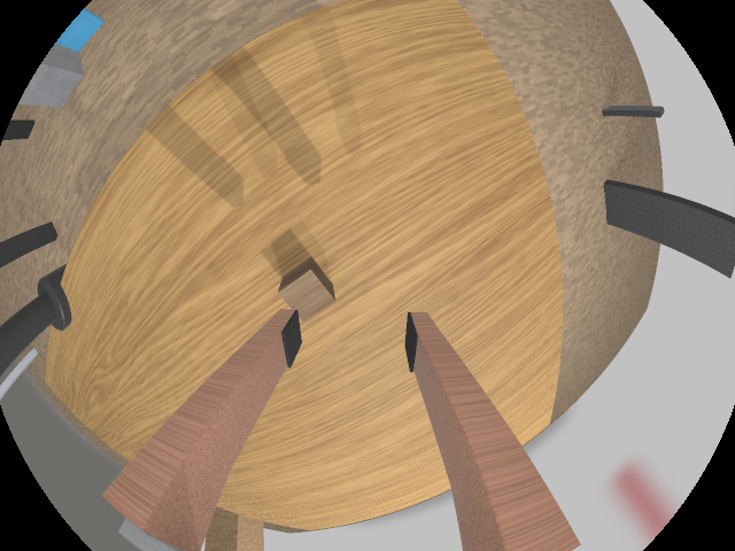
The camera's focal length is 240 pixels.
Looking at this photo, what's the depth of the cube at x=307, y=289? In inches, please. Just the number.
7.4

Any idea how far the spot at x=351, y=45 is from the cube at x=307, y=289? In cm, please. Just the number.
22.3

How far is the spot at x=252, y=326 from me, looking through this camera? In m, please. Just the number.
0.227

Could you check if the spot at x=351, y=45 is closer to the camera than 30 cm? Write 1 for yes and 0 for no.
1

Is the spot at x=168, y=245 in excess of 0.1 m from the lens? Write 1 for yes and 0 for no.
1

